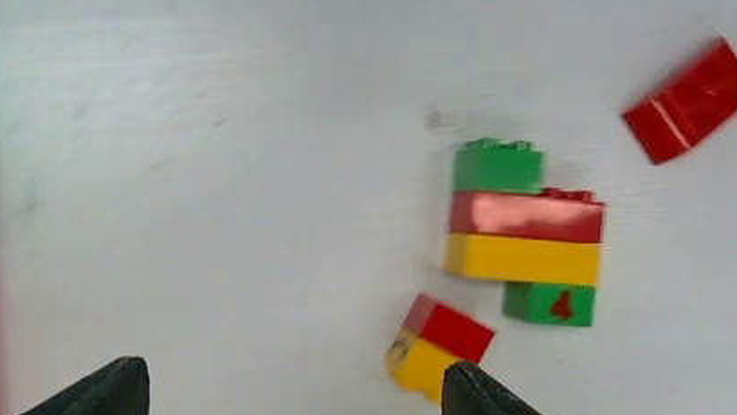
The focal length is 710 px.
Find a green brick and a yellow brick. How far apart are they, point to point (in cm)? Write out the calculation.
Green brick: pixel (489, 165), depth ≈ 30.7 cm
Yellow brick: pixel (492, 257), depth ≈ 31.2 cm
Gap across the image ≈ 4.0 cm
Depth gap = 31.2 − 30.7 = 0.5 cm
Total distance = √(gap across the image² + depth gap²) = √(4.0² + 0.5²) = 4.0 cm
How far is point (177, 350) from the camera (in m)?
0.330
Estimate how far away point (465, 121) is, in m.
0.336
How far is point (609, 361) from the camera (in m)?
0.358
